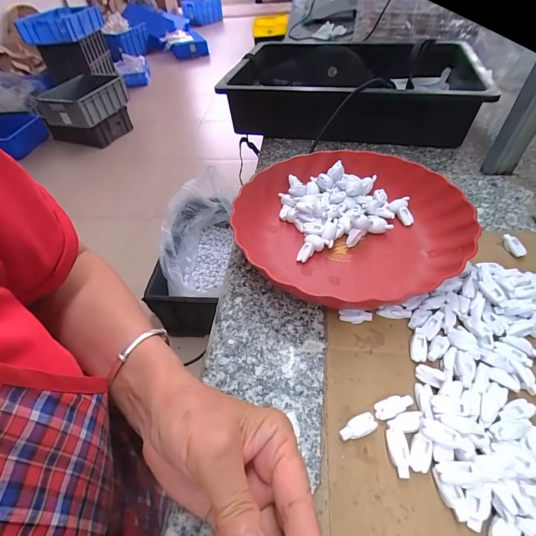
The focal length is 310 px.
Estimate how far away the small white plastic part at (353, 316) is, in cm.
28.5
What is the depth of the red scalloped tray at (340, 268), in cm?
35.8
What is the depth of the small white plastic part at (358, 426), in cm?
22.5
